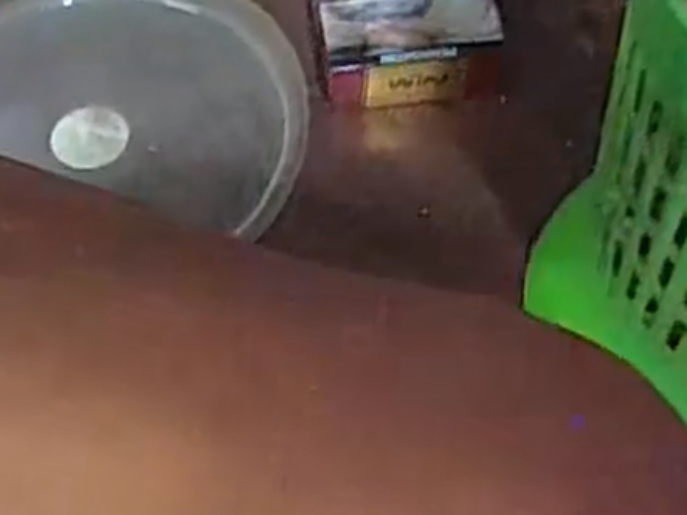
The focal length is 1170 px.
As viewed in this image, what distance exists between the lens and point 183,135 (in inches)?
15.00

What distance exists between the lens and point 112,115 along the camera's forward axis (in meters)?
0.381

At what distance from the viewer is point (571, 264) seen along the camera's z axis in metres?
0.336

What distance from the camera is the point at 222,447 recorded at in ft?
0.286

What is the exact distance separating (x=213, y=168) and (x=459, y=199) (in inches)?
3.12

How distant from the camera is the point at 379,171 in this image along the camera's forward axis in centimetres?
37.5

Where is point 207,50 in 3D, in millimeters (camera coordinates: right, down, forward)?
(-44, -67, 377)

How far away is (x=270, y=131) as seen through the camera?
376mm

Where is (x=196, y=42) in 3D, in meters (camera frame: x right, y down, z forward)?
(-0.048, -0.070, 0.377)

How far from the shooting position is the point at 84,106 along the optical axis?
14.98 inches

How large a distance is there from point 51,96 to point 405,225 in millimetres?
124

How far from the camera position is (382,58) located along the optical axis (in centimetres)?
37.2

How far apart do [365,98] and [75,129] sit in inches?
3.76

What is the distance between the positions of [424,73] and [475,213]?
50mm

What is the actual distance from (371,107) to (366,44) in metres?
0.023

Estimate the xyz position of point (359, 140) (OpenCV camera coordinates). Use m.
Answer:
(0.005, -0.038, 0.382)

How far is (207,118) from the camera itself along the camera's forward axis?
1.244 ft
